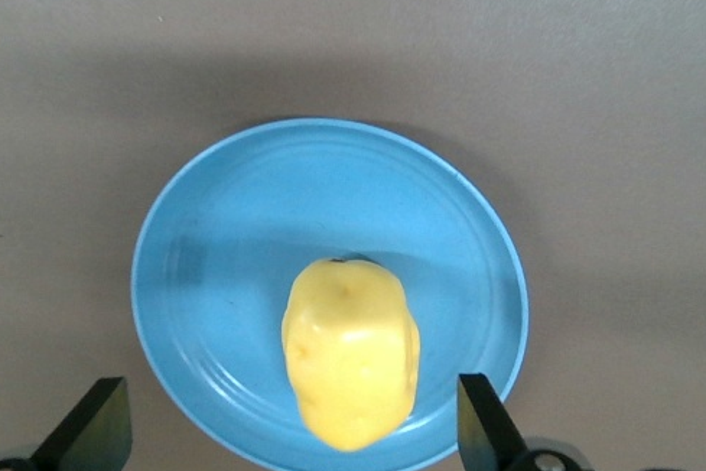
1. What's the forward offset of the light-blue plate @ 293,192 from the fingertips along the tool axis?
12.3 centimeters
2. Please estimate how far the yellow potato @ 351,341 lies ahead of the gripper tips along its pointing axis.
8.0 centimeters
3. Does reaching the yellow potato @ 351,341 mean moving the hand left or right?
Right
